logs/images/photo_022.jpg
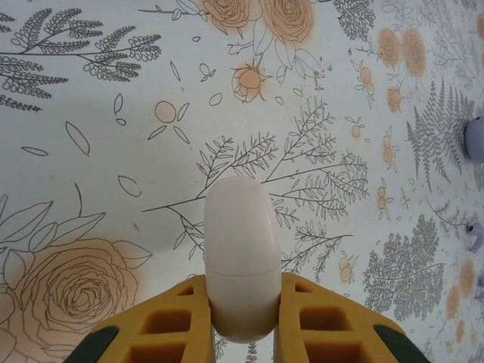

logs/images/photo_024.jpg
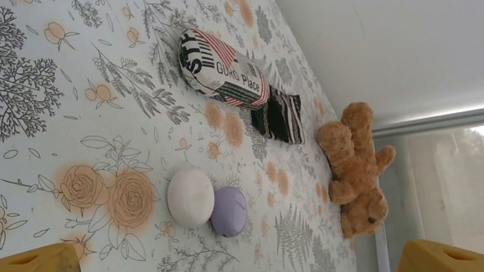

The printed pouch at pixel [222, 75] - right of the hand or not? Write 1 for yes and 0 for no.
0
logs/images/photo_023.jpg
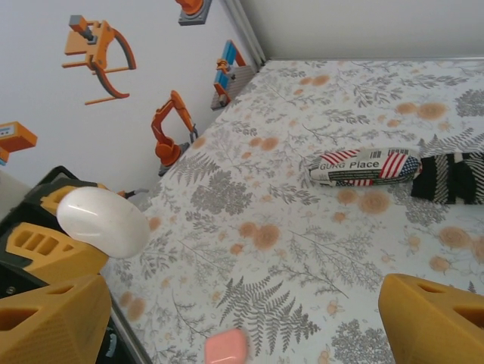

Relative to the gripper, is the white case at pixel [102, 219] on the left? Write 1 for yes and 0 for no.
1
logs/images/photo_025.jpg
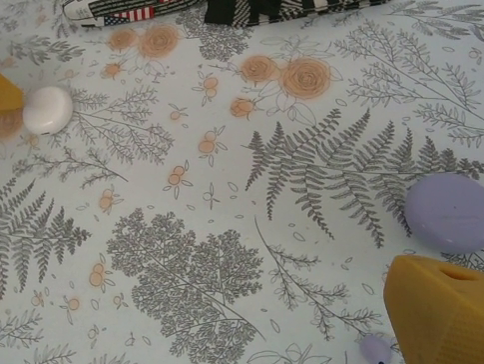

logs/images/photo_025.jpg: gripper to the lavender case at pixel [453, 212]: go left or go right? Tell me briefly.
Right, judging by the image.
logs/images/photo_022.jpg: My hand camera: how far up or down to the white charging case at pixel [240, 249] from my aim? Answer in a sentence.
Offset is 2.6 cm up.
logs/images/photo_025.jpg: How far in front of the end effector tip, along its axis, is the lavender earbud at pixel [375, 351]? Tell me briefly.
7.9 cm.
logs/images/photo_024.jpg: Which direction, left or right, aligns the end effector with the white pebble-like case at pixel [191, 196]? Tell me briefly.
Left.
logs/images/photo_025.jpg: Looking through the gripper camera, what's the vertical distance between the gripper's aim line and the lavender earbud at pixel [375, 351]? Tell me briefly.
14.3 cm down relative to the gripper axis.
